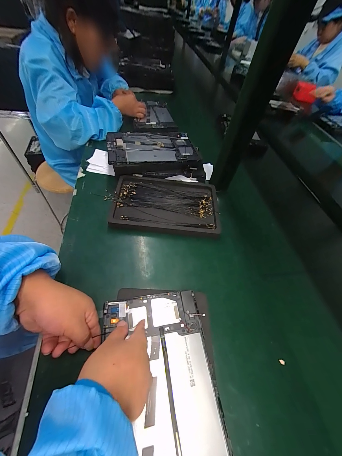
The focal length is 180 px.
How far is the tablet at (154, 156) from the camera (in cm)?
52.0
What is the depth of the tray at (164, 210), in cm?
43.6
